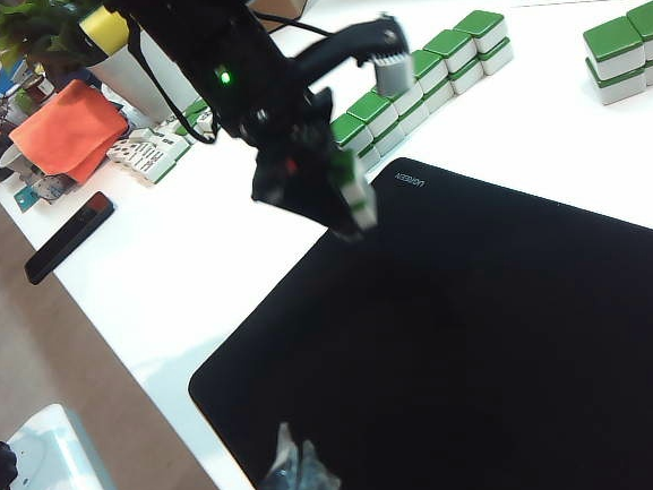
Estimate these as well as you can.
Q1. What's the distance from my viewpoint to the plant at (41, 26), in centimetres? Return JSON.
A1. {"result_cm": 76.9}

Q2. Between the tile at (359, 197) and the black phone at (69, 238), which is further from where the shot was taken? Return JSON.
A2. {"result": "black phone"}

Q3. From where this photo was taken, how far away is the orange cloth at (67, 131), in centimetres? Return JSON.
A3. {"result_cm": 86.5}

